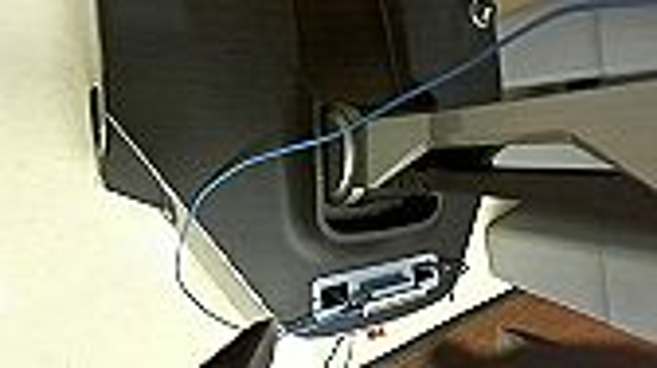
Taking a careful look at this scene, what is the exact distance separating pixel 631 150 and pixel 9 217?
0.80 meters

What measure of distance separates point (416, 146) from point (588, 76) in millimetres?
718

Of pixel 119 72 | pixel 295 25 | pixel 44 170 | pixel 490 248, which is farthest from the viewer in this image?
pixel 490 248

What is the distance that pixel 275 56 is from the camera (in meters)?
0.44

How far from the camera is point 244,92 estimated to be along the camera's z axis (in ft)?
1.39

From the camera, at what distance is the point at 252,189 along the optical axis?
0.42 m

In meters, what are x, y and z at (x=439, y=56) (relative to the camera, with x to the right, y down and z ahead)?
(0.186, -0.212, 0.591)

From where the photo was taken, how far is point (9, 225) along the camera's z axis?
1.908 feet

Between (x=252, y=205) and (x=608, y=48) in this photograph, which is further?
(x=608, y=48)

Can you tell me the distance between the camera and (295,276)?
44.3cm

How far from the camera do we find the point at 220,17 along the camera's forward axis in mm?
423

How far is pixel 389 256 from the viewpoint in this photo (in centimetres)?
52.0

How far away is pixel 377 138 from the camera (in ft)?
1.22

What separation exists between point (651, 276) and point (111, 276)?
1107mm

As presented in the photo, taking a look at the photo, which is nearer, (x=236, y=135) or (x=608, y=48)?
(x=236, y=135)

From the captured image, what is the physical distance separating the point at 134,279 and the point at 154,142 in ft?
1.30

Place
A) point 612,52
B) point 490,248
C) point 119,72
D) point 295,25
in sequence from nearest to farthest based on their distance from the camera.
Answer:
1. point 119,72
2. point 295,25
3. point 612,52
4. point 490,248

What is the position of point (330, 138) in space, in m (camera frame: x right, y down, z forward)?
(0.002, -0.050, 0.391)

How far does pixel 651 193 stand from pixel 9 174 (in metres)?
0.80

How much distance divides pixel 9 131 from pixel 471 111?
2.275ft

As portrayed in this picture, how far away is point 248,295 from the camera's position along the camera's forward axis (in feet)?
1.43

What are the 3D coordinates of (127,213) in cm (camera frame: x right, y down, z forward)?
(-37.0, 5.4, 65.1)

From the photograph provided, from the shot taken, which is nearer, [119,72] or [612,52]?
[119,72]
